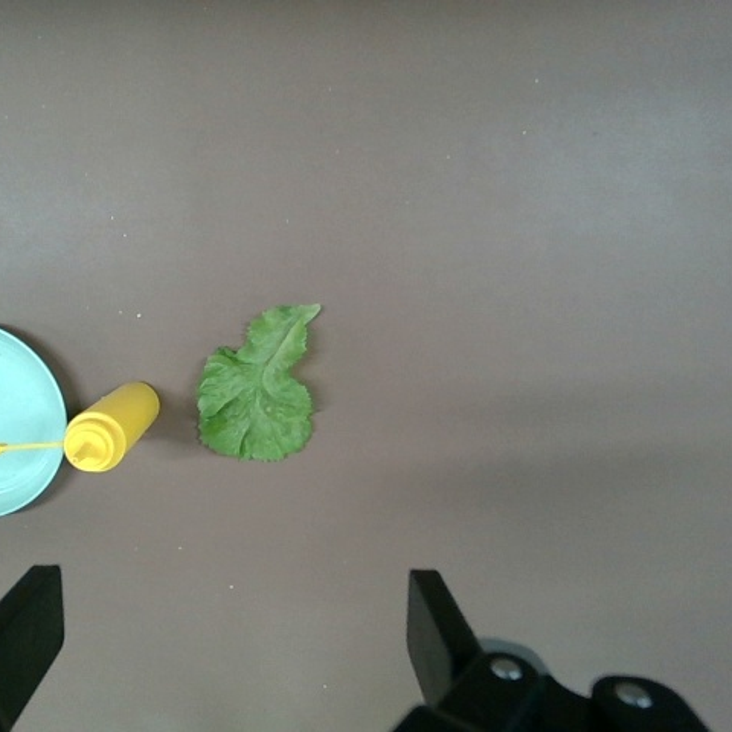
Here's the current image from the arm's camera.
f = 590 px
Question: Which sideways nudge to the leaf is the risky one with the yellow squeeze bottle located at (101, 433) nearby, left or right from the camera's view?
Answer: left

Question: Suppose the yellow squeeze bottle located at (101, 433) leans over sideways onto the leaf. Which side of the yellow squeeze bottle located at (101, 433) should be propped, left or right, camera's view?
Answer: right

